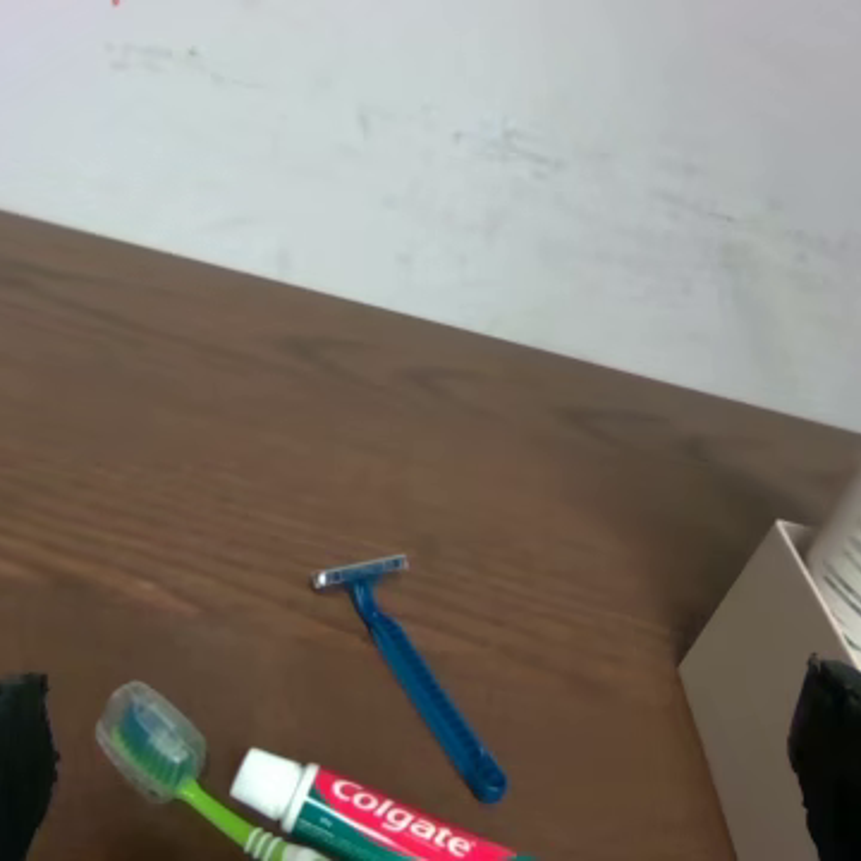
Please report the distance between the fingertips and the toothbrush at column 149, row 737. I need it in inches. 7.1 inches.
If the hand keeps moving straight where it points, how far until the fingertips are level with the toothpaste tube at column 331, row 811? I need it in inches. 3.6 inches.
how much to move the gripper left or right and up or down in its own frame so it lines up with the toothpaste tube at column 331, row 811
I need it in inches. Left: 0.9 inches, down: 5.4 inches.
